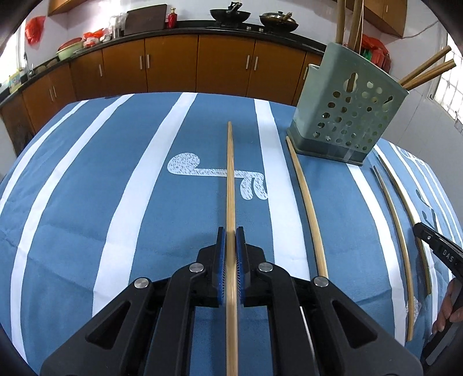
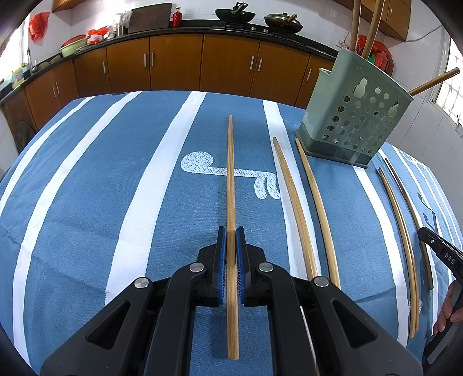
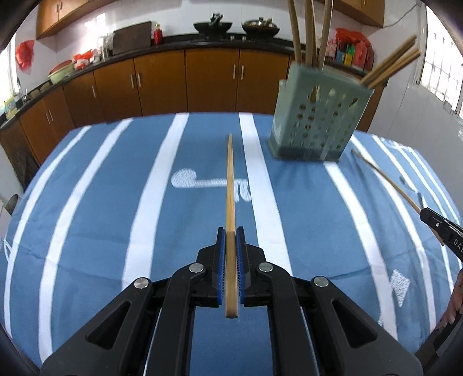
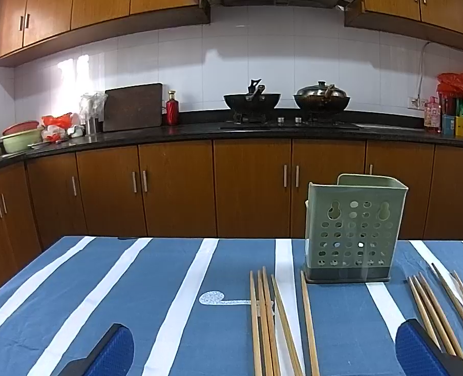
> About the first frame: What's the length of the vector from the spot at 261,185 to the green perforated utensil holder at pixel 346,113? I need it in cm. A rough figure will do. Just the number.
13
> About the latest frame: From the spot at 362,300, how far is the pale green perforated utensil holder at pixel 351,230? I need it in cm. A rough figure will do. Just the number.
10
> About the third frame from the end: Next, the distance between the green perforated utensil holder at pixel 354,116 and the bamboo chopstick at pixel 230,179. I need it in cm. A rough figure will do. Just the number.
17
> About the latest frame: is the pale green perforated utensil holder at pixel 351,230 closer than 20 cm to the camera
nope
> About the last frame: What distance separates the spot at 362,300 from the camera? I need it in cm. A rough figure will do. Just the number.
37
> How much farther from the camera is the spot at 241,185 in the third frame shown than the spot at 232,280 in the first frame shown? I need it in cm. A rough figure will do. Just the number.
11
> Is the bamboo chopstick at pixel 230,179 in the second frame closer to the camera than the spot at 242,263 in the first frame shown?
nope
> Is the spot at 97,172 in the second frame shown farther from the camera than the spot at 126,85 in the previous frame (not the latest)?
nope
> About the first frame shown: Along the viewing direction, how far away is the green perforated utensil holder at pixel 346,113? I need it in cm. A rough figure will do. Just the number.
16
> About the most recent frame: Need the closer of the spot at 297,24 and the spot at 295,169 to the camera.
spot at 295,169
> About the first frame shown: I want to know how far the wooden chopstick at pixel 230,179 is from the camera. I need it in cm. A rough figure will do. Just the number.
16
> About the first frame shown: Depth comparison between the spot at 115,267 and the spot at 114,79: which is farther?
spot at 114,79
